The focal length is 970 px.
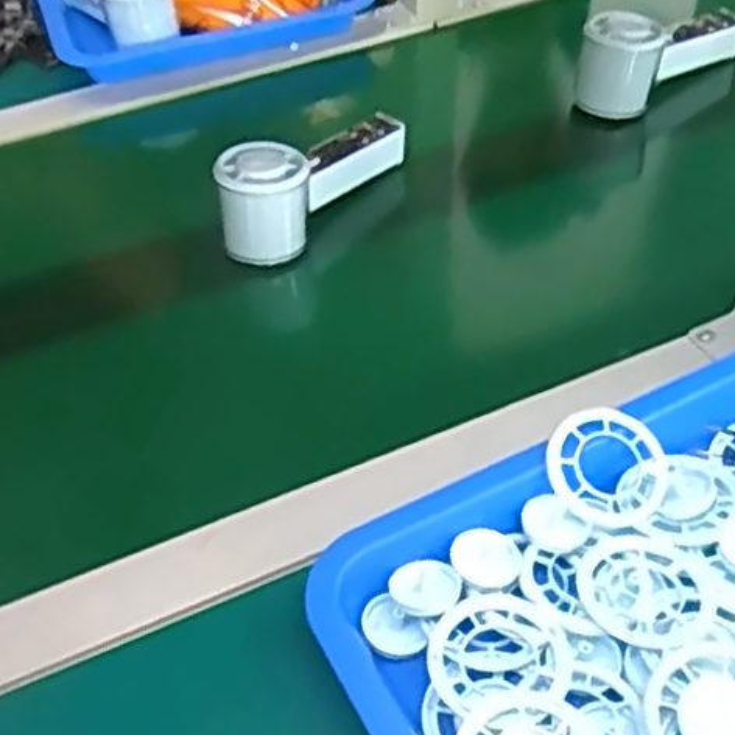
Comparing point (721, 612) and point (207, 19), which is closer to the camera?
point (721, 612)

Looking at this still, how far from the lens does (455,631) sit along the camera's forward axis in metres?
0.412

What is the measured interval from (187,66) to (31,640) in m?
0.500

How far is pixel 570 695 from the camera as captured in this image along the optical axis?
0.395m

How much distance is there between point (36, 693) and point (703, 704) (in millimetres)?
276

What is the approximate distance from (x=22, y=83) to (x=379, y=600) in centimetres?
56.0

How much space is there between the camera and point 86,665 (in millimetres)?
422

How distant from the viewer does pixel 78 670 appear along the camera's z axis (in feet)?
1.382

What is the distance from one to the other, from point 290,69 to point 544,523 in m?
0.511

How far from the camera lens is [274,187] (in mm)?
588

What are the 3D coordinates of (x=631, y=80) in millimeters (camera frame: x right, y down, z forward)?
(189, -206, 704)

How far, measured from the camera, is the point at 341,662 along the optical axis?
15.44 inches

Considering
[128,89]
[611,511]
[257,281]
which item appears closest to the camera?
[611,511]

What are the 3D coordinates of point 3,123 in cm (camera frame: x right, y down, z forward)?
(-27.9, -18.7, 74.6)

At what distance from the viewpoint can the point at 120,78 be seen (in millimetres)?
773

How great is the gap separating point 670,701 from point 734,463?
0.141 m

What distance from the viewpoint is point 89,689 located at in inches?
16.12

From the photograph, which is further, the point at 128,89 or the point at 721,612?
the point at 128,89

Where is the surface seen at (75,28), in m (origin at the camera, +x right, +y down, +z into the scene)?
(-0.245, -0.284, 0.819)

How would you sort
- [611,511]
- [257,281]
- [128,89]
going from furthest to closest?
[128,89] > [257,281] > [611,511]

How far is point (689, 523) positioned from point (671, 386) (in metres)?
0.075

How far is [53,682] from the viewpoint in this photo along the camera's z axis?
0.417m

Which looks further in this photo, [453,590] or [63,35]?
[63,35]
